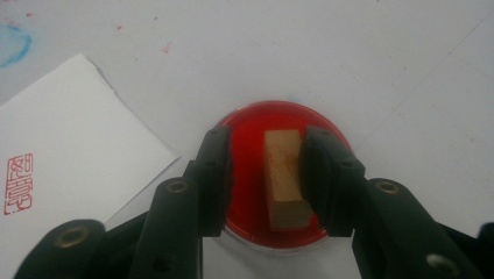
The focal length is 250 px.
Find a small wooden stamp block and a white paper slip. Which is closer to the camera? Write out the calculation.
Small wooden stamp block: at (284, 174), depth ≈ 9.3 cm
White paper slip: at (64, 127), depth ≈ 14.8 cm
Comparison: 9.3 < 14.8
Closer: small wooden stamp block
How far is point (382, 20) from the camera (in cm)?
19.4
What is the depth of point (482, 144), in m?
0.149
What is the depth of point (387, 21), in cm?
19.4
